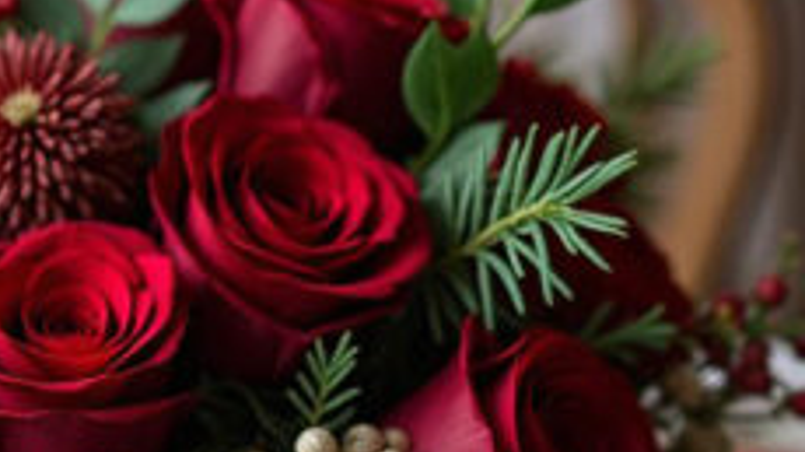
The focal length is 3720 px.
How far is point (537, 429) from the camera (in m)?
1.319
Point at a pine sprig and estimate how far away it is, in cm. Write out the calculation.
Location: (516, 226)
Edges: (428, 306), (596, 138)
Span in the image = sqrt((596 - 428)^2 + (306 - 138)^2) = 238 px
True span ≈ 8.7 cm
Depth = focal length * true span / span in the image = 3720 * 8.7 / 238 = 136.0 cm
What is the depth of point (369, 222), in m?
1.339
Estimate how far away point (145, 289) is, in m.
1.313
